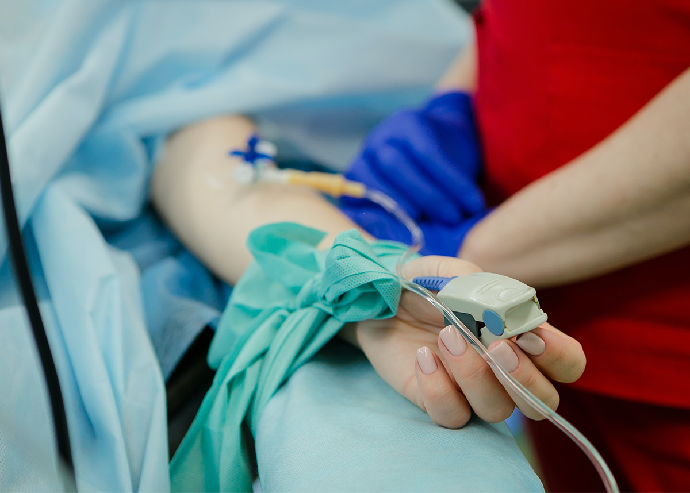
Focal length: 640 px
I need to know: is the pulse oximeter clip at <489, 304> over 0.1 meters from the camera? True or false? True.
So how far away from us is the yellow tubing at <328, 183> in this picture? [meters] Somewhere near 0.476 meters.
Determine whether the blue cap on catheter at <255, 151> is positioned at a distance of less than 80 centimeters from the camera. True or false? True.
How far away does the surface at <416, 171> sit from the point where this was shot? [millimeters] Estimated at 472 millimeters.
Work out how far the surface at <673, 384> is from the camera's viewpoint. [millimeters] I'd estimate 394 millimeters.
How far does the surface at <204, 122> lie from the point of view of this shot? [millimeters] The camera is 523 millimeters from the surface at <204, 122>.
